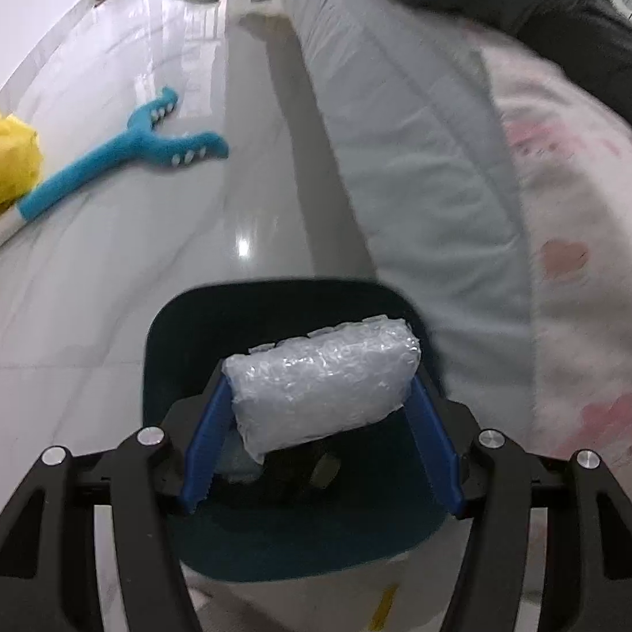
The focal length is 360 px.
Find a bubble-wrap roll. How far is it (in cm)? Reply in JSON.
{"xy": [333, 381], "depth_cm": 10.8}
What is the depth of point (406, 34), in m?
0.317
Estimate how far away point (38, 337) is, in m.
0.444
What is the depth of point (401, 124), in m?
0.326
